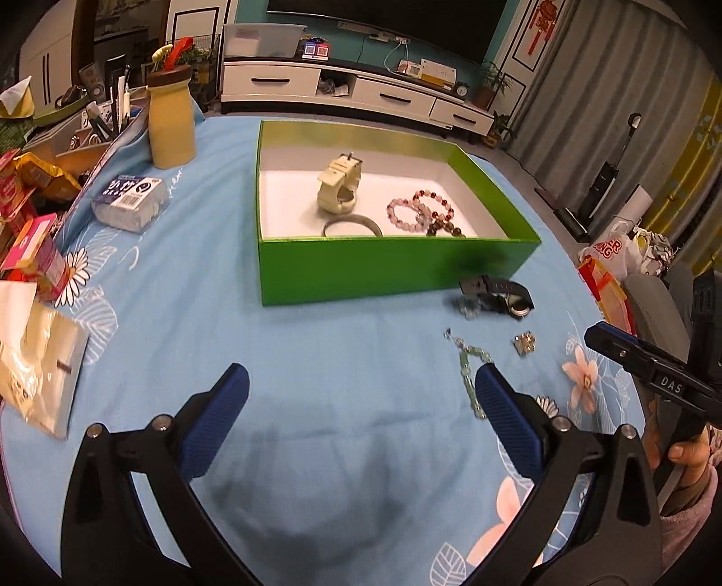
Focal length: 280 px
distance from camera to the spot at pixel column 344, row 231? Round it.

28 centimeters.

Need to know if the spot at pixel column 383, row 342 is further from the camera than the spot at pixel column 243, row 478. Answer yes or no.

Yes.

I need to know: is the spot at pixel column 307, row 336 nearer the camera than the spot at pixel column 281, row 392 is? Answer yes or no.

No.

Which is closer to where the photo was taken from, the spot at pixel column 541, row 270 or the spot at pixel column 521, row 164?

The spot at pixel column 541, row 270.

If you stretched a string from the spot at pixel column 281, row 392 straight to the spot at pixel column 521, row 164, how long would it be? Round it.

288 centimeters.

